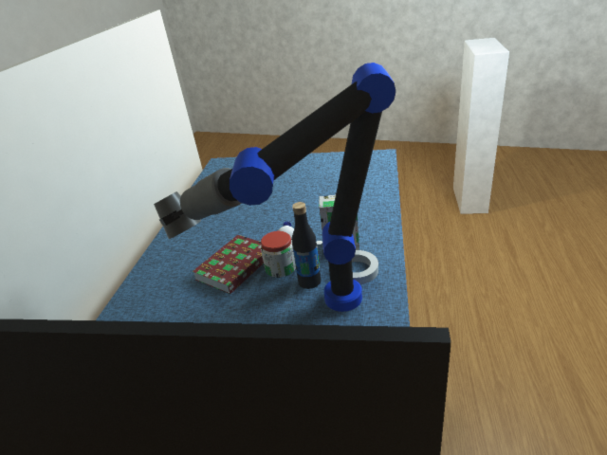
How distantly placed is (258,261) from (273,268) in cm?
7.6

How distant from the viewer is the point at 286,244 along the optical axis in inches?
44.82

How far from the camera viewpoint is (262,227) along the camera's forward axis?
1403 mm

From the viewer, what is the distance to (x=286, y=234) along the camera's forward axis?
1.172m

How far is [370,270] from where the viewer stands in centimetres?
112.7

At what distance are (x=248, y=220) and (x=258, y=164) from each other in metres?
0.762

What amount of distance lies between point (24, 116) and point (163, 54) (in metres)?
0.757

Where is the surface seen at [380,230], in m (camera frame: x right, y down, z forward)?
(0.228, 0.010, 1.310)

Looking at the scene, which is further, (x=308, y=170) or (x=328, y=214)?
(x=308, y=170)

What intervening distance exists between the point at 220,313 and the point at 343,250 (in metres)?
0.361

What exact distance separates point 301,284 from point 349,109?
52.0 cm

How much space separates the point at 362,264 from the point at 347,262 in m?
0.223

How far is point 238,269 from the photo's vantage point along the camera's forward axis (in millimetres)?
1184

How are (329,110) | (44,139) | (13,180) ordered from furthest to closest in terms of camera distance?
(44,139), (13,180), (329,110)

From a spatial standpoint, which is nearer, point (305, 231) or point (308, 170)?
point (305, 231)

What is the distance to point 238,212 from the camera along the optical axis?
149.5 centimetres

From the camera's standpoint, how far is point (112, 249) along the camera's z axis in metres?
1.299

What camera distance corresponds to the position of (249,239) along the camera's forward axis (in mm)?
1299

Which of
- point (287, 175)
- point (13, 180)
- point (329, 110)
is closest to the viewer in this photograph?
point (329, 110)

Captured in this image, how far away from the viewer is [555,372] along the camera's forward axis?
177.9cm

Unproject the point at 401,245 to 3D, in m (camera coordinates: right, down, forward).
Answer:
(0.273, 0.052, 1.237)

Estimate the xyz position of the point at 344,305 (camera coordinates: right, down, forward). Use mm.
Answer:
(96, 182, 1035)
